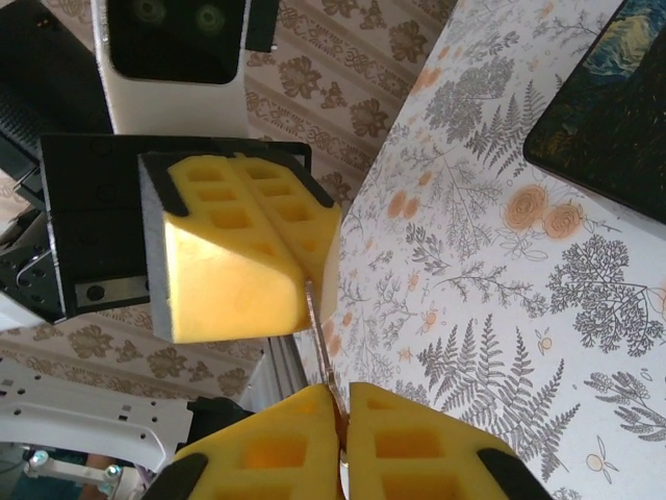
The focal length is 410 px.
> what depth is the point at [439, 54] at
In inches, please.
23.4
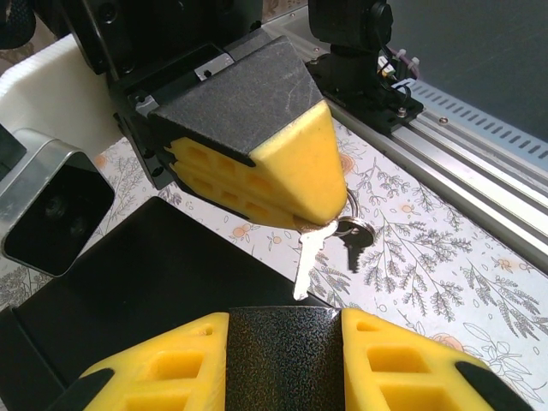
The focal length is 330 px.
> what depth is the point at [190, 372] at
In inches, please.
2.8
